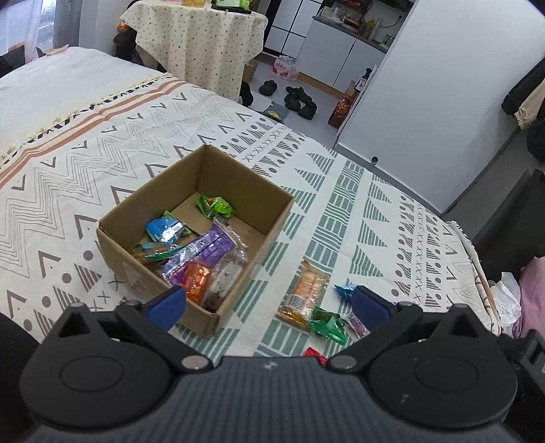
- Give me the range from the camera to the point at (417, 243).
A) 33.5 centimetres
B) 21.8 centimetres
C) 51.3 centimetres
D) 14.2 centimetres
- C
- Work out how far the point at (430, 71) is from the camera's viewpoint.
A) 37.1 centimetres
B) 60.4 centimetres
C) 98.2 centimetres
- C
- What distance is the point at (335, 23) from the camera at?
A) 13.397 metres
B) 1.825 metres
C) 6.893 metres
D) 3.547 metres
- B
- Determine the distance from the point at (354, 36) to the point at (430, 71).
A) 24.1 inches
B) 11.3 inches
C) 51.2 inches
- C
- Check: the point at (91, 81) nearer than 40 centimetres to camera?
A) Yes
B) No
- B
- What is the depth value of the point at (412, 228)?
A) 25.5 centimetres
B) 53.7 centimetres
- B
